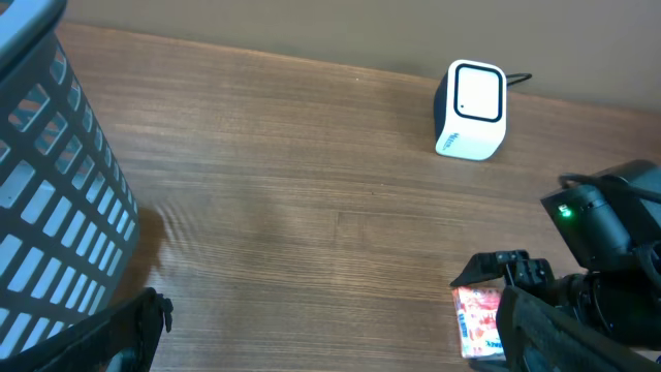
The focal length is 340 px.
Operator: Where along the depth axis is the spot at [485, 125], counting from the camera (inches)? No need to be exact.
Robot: 18 inches
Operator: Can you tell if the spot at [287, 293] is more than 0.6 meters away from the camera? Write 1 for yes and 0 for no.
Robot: 0
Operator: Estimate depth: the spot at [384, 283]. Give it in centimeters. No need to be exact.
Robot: 40 centimeters
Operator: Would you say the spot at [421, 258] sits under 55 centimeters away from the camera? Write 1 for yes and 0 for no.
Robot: 1
